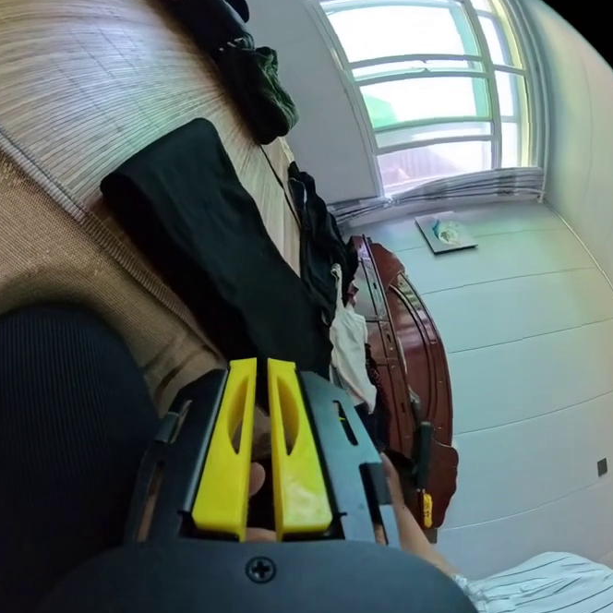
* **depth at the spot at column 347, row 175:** 2.52 m.
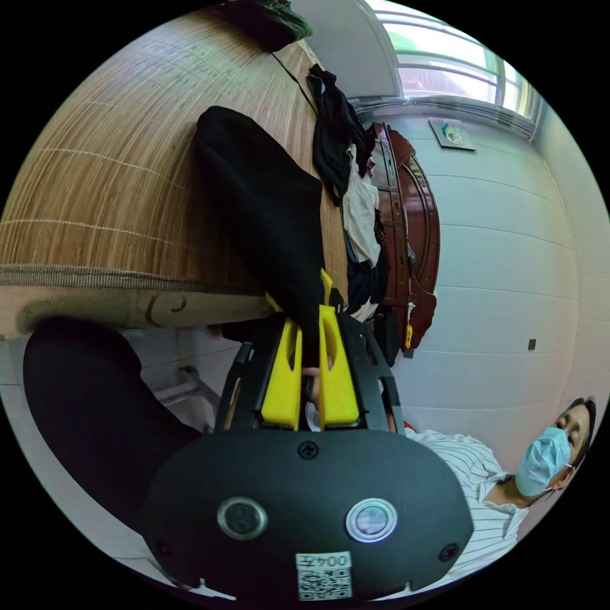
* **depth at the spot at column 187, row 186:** 0.15 m.
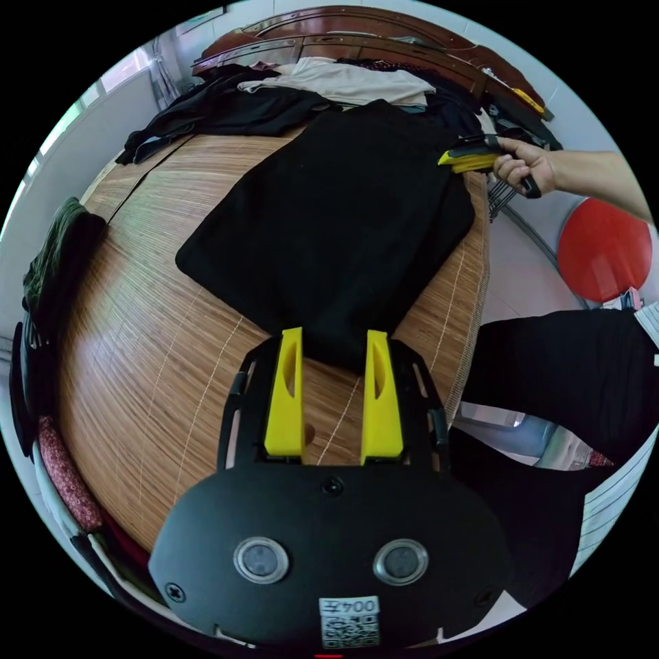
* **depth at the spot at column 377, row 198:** 0.21 m.
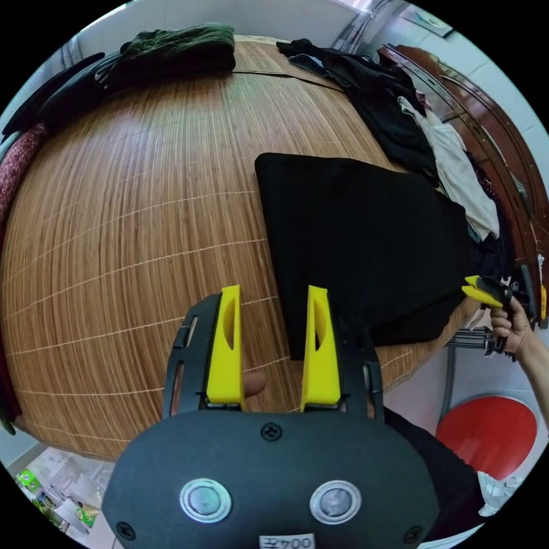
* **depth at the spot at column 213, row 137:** 0.23 m.
